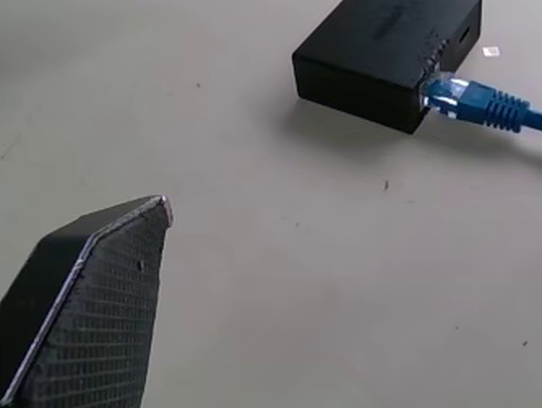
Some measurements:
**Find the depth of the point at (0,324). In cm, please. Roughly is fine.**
Around 7 cm

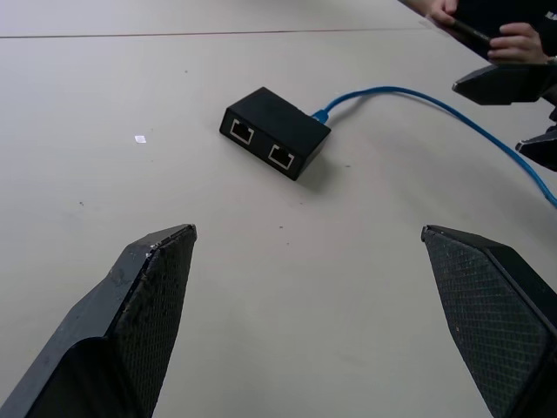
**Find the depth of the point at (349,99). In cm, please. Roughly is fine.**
Around 32 cm

